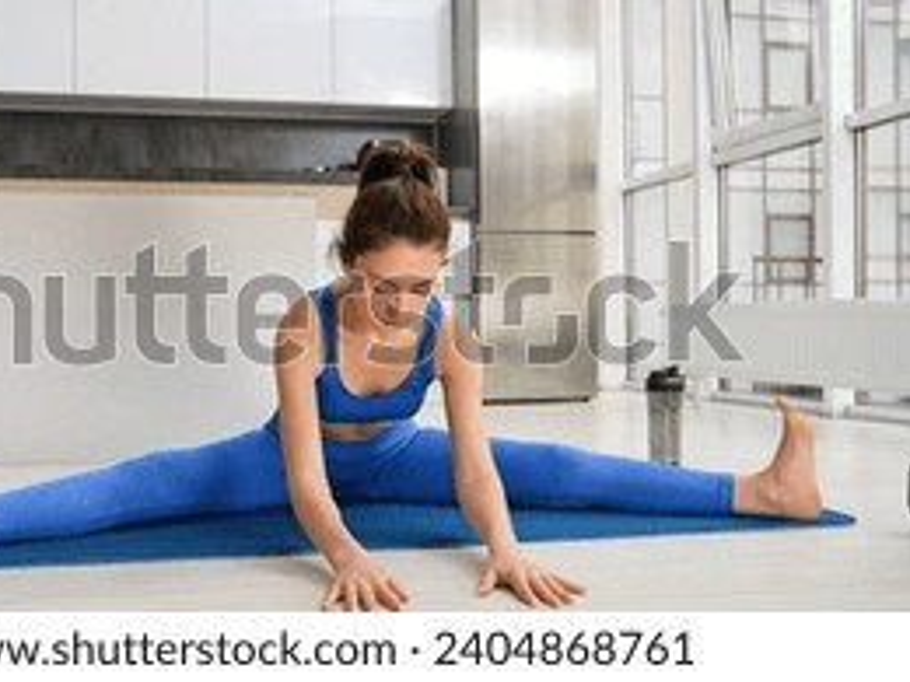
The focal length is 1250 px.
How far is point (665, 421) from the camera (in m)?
3.04
